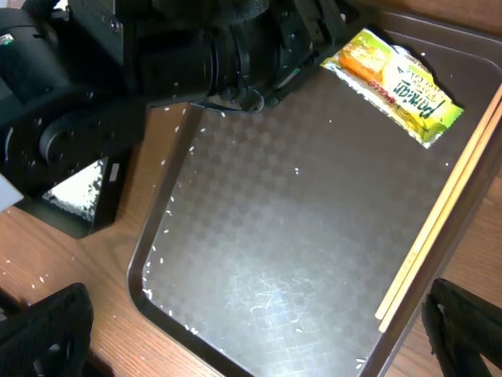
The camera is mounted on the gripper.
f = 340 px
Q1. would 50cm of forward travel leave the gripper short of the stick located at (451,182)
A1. No

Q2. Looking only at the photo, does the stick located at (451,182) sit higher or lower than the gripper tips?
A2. Higher

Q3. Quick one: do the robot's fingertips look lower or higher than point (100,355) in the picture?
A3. Higher

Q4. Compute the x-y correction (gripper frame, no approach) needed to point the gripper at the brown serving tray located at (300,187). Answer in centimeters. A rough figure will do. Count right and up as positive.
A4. (5, -8)

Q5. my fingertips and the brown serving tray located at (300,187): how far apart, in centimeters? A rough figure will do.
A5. 27

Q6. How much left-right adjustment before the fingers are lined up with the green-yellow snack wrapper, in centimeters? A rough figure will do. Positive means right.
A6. 12

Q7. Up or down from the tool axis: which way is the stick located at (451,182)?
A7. down

